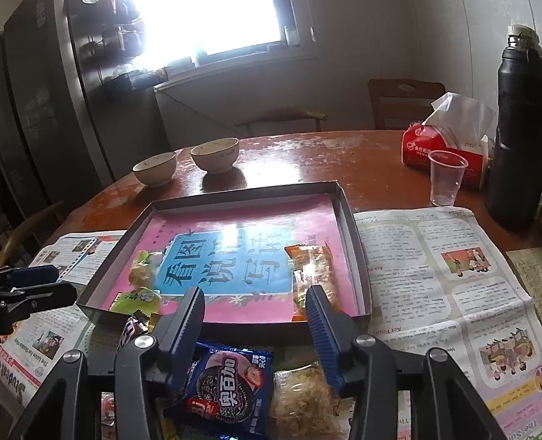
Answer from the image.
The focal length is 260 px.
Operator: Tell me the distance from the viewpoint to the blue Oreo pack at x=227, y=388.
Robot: Roughly 0.136m from the viewpoint.
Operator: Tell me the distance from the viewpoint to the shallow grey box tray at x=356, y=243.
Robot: Roughly 0.252m from the viewpoint.
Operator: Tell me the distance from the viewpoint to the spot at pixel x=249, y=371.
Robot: Roughly 0.148m from the viewpoint.
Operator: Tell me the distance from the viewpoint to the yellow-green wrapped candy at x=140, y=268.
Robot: Roughly 0.258m from the viewpoint.
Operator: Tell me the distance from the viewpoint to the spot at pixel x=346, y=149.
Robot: Roughly 0.586m from the viewpoint.
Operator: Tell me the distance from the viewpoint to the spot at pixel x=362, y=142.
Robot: Roughly 0.617m from the viewpoint.
